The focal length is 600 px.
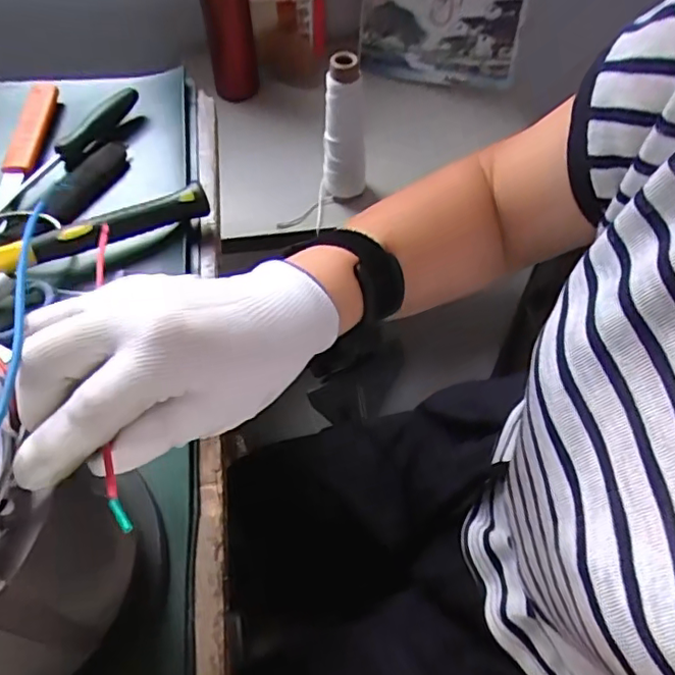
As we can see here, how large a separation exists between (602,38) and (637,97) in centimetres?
81.9

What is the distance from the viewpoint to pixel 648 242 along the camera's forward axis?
270 mm

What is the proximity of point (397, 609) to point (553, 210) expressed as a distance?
1.276 ft

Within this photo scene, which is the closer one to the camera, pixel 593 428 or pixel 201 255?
pixel 593 428

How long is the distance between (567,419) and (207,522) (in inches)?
8.88

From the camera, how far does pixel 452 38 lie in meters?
0.88

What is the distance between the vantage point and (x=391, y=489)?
58.6 cm

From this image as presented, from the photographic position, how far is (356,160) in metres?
0.74

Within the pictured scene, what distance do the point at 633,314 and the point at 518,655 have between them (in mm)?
272

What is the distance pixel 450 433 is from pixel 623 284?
326 mm

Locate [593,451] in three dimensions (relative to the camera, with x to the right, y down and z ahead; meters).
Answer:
(0.119, 0.053, 0.280)

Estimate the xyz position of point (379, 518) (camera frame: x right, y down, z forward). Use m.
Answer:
(0.040, 0.173, 0.577)

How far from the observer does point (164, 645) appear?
33.1 cm

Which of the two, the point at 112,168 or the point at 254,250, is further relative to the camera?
the point at 254,250

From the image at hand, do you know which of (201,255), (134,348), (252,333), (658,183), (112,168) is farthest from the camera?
(112,168)

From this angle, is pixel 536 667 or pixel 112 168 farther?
pixel 112 168

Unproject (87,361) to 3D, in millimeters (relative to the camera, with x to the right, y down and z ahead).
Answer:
(-92, 9, 221)

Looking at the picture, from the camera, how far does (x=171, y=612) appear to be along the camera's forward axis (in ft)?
1.11

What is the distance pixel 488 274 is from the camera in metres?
0.39

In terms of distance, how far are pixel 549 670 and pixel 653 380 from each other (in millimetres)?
245

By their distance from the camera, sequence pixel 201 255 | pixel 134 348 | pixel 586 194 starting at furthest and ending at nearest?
pixel 201 255
pixel 586 194
pixel 134 348

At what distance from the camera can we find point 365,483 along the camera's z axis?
0.58m

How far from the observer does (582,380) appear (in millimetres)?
289
